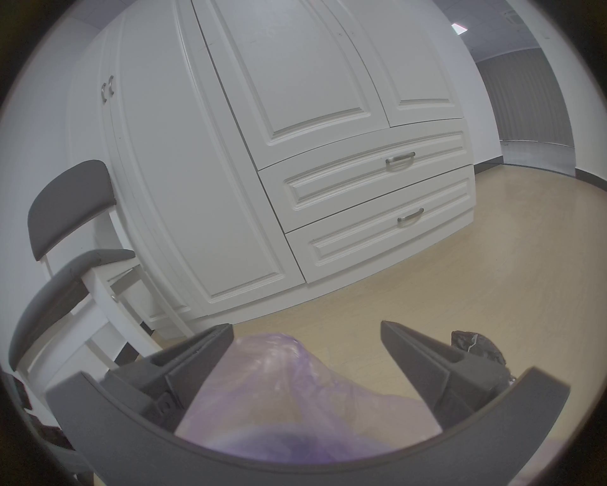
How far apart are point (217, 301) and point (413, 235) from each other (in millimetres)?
719

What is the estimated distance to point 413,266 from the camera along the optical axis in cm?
50.4

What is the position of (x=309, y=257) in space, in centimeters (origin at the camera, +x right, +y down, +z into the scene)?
(2.0, 4.3, 49.2)

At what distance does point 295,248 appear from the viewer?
0.476 m

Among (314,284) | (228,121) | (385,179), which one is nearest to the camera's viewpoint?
(228,121)

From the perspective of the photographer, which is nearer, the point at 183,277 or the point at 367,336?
the point at 367,336

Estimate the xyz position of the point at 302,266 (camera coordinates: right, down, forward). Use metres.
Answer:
(-0.002, 0.070, 0.500)

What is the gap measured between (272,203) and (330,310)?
364 mm

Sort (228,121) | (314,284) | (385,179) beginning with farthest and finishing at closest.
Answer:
(314,284) > (385,179) > (228,121)

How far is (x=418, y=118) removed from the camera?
0.368 metres

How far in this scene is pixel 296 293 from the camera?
1.806ft

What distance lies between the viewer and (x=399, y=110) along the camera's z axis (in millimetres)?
360

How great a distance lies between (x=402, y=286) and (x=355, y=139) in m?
0.451

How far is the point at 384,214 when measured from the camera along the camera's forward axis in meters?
0.468

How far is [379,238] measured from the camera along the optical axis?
0.495 metres

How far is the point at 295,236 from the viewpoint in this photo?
46.3cm

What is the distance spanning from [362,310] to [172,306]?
68.7cm

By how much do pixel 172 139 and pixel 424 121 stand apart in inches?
29.58

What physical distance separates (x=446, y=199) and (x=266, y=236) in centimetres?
64.2

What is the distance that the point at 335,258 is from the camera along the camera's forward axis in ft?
1.650

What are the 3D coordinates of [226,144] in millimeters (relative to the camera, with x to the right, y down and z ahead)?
(-197, -253, 357)

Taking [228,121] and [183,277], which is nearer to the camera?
[228,121]

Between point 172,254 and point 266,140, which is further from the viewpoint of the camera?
point 172,254
